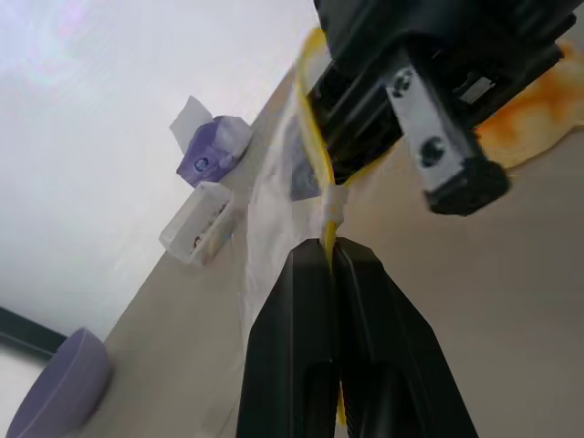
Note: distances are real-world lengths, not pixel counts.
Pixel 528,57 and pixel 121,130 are 79 cm apart.
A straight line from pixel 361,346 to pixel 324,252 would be 3 cm long.
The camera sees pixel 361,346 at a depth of 6 cm.
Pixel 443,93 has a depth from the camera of 7 cm.
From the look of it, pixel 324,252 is 9 cm from the camera.
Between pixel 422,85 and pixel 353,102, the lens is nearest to pixel 422,85.
